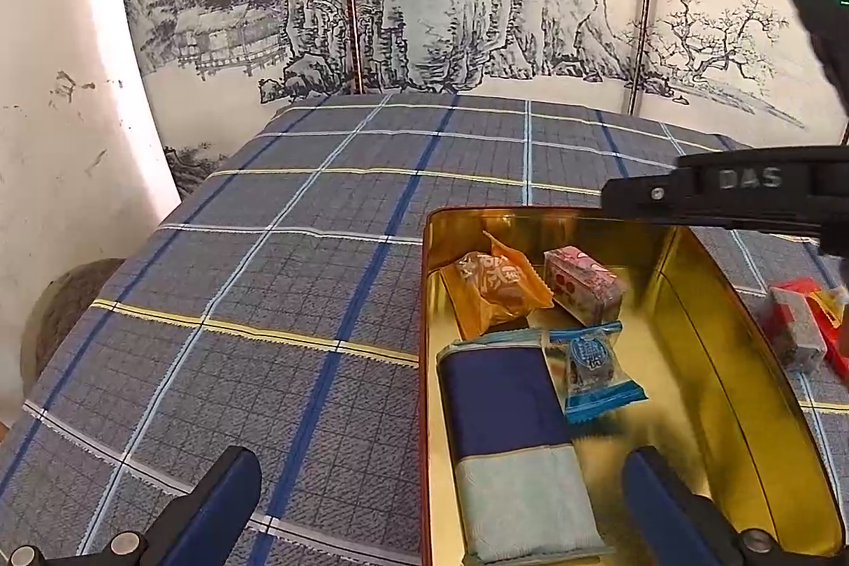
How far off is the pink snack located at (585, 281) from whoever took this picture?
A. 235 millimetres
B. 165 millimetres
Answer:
A.
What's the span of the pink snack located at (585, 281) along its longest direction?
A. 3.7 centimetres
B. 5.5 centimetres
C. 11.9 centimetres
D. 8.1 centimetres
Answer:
B.
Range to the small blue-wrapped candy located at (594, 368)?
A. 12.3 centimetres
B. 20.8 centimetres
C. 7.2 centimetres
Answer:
B.
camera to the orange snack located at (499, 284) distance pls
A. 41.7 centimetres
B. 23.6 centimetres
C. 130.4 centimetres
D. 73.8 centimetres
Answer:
B.
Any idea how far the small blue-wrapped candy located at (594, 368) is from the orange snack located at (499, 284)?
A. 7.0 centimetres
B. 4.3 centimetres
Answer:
A.
